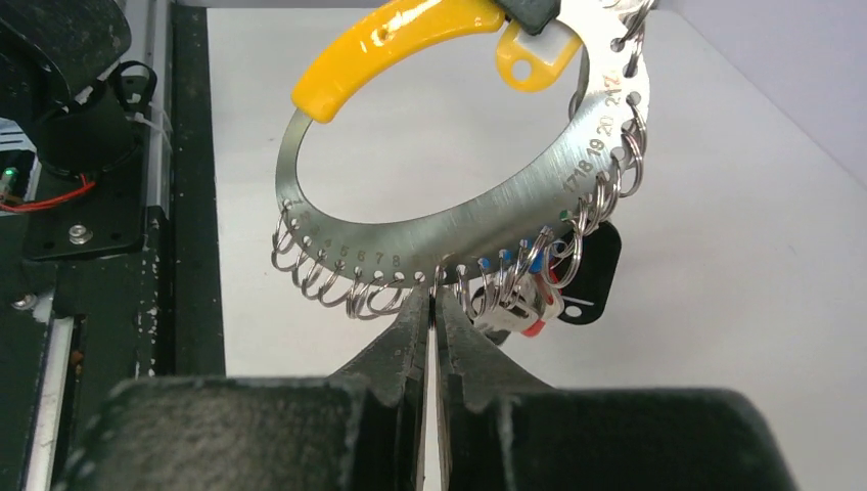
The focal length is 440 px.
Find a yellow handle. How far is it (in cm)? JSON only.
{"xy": [521, 46], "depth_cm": 13.1}
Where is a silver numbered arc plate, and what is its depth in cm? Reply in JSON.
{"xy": [447, 239], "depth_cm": 13.9}
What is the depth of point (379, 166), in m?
0.411
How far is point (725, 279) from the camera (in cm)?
40.2
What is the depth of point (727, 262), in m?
0.415
